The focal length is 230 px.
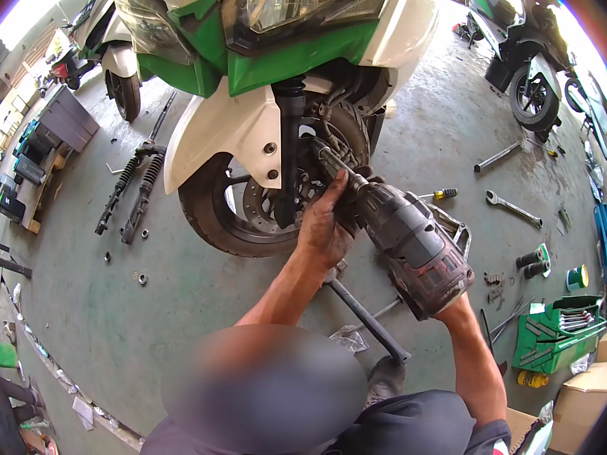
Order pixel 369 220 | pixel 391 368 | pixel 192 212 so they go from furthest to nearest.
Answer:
pixel 391 368 > pixel 192 212 > pixel 369 220

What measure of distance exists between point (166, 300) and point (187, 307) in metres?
0.090

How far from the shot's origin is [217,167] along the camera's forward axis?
0.380 meters

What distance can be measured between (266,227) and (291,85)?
0.311 meters

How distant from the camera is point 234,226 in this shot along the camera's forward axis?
51.1 centimetres

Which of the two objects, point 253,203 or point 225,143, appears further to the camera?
point 253,203

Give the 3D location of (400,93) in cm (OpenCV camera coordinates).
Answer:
(46.4, -63.2, 89.8)

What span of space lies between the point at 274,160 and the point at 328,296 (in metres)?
0.418

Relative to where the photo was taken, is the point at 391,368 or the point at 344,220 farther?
the point at 391,368

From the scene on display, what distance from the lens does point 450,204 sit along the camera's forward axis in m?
0.691

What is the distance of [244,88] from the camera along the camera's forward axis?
18.4cm

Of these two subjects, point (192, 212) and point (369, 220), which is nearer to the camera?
point (369, 220)

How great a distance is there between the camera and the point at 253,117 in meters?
0.285

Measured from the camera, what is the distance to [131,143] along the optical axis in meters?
0.931

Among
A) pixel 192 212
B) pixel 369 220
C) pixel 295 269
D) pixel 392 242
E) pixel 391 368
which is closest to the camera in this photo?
pixel 392 242

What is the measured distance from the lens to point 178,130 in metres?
0.329

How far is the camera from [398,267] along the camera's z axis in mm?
207

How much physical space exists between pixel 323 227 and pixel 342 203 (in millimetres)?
72

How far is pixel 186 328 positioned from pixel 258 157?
23.27 inches

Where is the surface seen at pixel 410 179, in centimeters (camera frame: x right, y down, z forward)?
(37.6, -17.0, 74.4)

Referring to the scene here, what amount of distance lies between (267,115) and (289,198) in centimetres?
17.0

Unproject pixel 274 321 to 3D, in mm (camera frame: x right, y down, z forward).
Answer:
(-39, 128, 298)

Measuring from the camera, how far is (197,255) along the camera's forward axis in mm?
696
